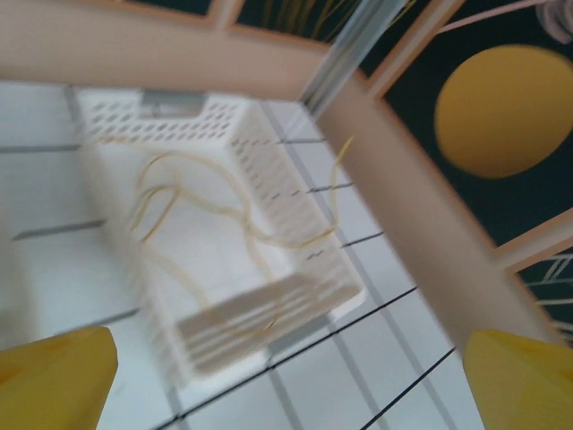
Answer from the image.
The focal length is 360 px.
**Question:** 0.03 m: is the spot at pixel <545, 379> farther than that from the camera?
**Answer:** yes

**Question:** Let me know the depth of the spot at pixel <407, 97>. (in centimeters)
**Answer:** 58.0 cm

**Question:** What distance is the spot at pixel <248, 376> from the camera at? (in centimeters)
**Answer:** 34.8 cm

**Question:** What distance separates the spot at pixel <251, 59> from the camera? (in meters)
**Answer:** 0.556 m

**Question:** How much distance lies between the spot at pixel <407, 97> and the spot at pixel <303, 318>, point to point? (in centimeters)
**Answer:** 40.4 cm

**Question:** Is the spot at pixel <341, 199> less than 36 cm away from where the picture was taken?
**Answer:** no

